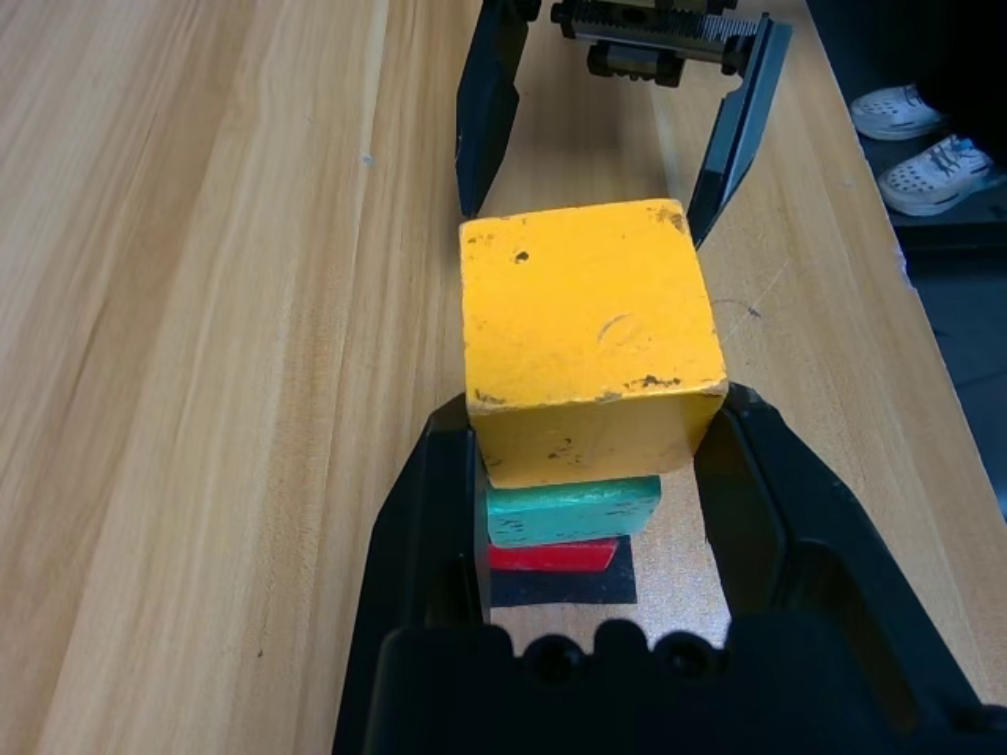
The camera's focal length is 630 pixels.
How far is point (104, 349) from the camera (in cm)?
24.8
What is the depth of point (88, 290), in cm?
26.2
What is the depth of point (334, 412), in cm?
23.3
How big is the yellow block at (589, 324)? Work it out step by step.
Physical size ≈ 5.3 cm
Edge pixels: (577, 207), (605, 478)
Size in pixels = √((605 − 577)² + (478 − 207)²) = 272 px
